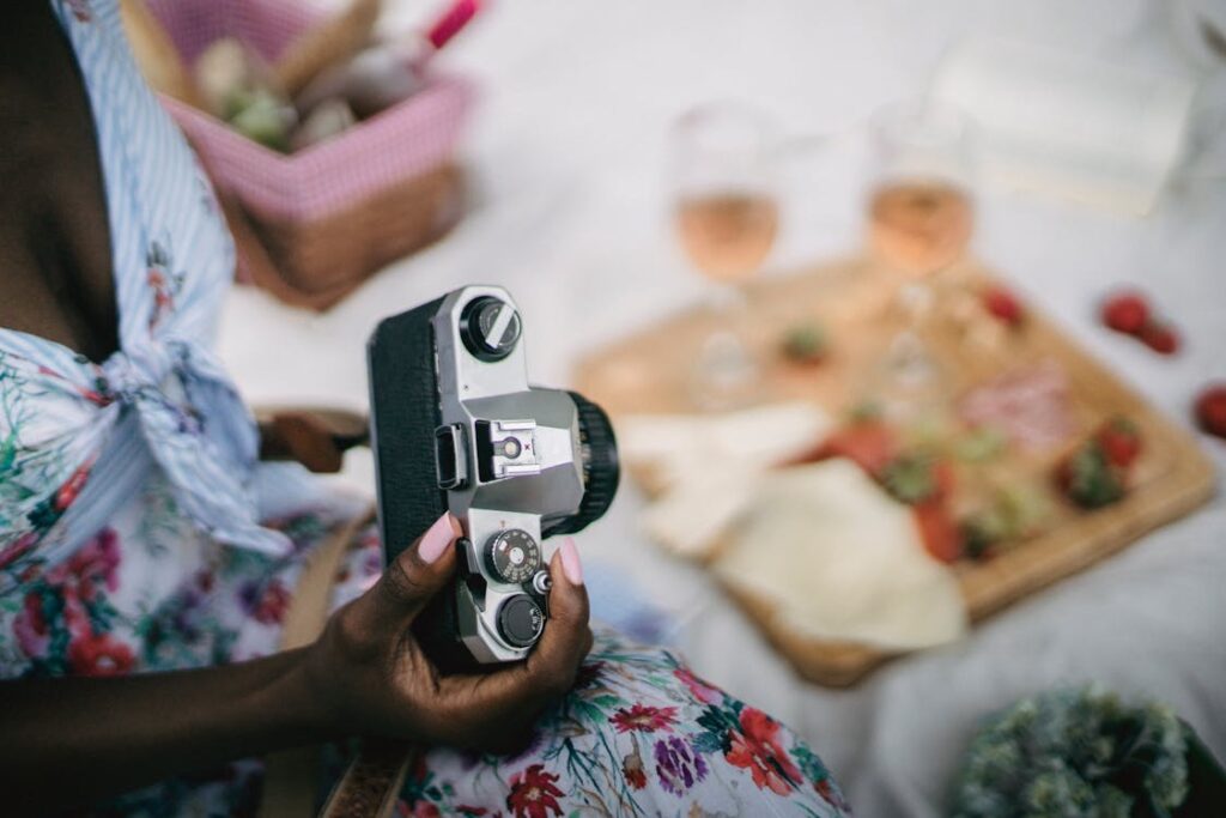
**Which one is farther, camera-wise: the camera lens located at column 593, row 467 or the wine glass located at column 918, row 223?**
wine glass

**What distance separates the fabric knot from the camera, in mm? Roughly is fine. Digits only.**
477

